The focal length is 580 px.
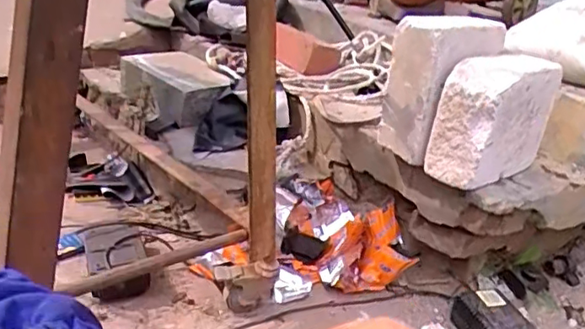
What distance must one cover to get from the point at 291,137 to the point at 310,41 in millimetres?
305

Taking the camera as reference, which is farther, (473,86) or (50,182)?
(473,86)

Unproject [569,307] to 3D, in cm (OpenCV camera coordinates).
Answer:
(52.2, 27.0, 108.6)

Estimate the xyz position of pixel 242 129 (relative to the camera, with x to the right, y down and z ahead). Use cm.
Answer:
(-11.0, -7.7, 126.4)

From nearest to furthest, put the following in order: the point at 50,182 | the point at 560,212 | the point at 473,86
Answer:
1. the point at 50,182
2. the point at 473,86
3. the point at 560,212

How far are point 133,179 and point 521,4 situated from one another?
3.924ft

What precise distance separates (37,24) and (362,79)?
2.908 feet

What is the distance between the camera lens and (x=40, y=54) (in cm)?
61.0

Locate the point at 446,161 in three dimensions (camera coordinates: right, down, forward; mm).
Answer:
(249, -5, 931)

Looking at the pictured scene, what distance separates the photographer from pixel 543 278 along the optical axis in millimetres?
1126

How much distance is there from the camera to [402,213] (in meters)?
1.09

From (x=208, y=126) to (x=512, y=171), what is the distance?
2.138 feet

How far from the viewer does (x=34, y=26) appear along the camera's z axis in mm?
589

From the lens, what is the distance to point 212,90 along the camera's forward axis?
1285 mm

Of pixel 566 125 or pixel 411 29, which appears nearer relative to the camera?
pixel 411 29

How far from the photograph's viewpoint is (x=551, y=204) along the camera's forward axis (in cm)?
96.7

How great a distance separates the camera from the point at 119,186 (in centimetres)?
120.2

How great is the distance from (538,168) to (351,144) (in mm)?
349

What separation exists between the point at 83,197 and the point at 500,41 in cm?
86.0

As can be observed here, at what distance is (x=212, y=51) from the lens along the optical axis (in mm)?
1498

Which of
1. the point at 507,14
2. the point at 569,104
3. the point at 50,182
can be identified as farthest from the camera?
the point at 507,14

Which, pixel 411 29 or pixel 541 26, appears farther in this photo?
pixel 541 26

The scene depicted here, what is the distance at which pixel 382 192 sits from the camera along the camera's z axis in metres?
1.13
